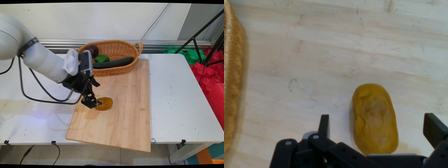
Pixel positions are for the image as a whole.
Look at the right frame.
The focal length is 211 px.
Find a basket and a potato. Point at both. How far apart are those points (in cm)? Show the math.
Basket: at (231, 80), depth ≈ 31.0 cm
Potato: at (374, 119), depth ≈ 24.1 cm
Difference across the image ≈ 20.0 cm
Depth difference = 31.0 − 24.1 = 6.9 cm
Distance = √(difference across the image² + depth difference²) = √(20.0² + 6.9²) = 21.2 cm
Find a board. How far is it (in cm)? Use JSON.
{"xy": [329, 52], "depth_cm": 34.4}
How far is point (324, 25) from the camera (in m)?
0.358
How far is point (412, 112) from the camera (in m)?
0.297
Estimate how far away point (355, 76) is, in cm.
32.5
